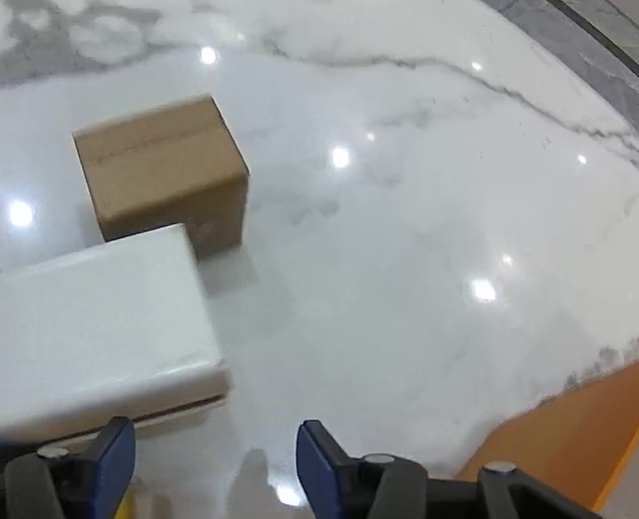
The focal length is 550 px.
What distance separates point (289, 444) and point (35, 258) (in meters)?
0.137

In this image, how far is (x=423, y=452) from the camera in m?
0.220

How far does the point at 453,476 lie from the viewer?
21.7cm

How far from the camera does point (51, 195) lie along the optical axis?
0.781 ft

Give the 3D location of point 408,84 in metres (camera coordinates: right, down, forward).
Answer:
(0.055, -0.102, 0.313)

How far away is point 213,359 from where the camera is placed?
15.5cm

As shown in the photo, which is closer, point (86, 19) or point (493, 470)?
point (493, 470)

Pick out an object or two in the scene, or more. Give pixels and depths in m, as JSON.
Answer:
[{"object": "orange bin", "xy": [581, 431], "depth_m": 0.149}, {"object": "long white box", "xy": [21, 357], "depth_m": 0.145}, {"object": "brown cardboard box", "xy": [165, 171], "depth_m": 0.190}]

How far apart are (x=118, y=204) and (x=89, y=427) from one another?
0.077 meters

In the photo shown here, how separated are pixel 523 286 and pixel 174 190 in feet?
0.578

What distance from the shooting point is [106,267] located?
0.548 ft

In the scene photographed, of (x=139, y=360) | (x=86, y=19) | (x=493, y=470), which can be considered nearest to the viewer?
(x=493, y=470)

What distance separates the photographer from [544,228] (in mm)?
286

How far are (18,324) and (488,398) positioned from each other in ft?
0.638

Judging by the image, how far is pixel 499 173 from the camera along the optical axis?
296mm

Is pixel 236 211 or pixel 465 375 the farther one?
pixel 465 375

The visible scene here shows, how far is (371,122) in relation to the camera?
0.960 ft

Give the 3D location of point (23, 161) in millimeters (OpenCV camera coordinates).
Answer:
(-144, -51, 244)
